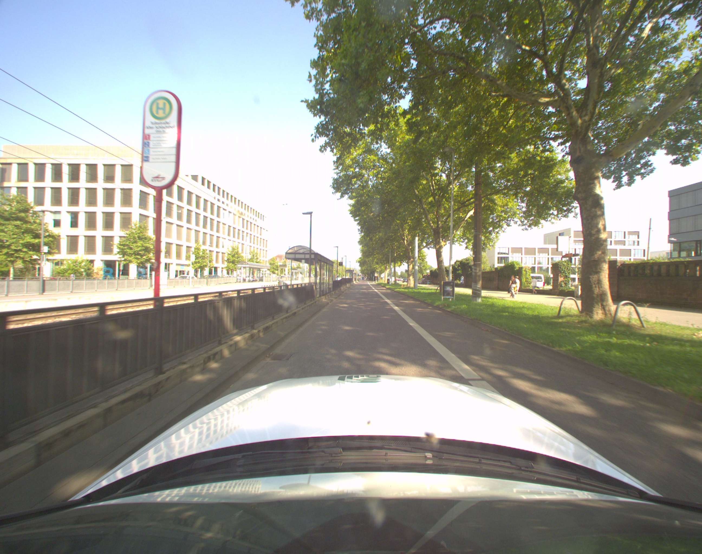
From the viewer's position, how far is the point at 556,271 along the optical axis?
21300mm

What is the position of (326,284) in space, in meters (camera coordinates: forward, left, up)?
(18.97, 2.12, -0.64)

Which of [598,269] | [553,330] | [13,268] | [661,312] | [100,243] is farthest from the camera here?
[100,243]

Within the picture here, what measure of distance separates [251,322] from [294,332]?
1.65 meters

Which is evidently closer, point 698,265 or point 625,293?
point 698,265

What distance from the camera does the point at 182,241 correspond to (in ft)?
170

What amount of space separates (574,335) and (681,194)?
5950cm

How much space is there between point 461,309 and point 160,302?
15.2m

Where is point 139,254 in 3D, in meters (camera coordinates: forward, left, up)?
(33.37, 27.56, 2.61)

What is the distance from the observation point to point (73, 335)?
16.0 feet

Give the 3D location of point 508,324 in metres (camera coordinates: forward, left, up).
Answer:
(7.19, -4.18, -1.34)

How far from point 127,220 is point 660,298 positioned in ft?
193

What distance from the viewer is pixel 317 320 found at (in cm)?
955

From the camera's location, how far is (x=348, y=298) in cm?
1899

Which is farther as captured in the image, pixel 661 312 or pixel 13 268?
pixel 13 268

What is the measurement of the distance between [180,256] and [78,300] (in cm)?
4515

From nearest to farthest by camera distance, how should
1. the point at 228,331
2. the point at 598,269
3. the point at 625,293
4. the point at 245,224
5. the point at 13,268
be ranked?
the point at 228,331
the point at 598,269
the point at 625,293
the point at 13,268
the point at 245,224

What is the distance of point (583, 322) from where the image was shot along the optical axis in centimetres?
749

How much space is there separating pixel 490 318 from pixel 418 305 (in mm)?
5927

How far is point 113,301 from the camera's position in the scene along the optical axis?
46.0 feet

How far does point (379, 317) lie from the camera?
9847 mm

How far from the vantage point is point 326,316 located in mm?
10452

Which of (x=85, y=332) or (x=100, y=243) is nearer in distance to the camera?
(x=85, y=332)
